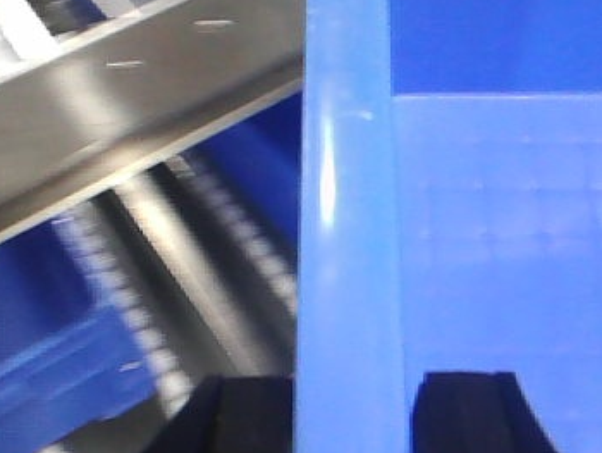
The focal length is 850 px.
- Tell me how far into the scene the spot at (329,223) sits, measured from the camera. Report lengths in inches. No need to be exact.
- approximately 4 in
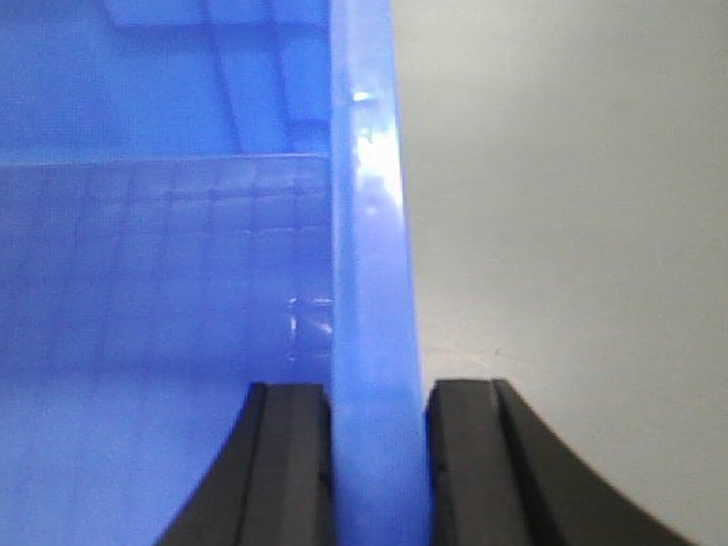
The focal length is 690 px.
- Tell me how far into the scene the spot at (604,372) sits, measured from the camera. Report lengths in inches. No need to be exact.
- approximately 49 in
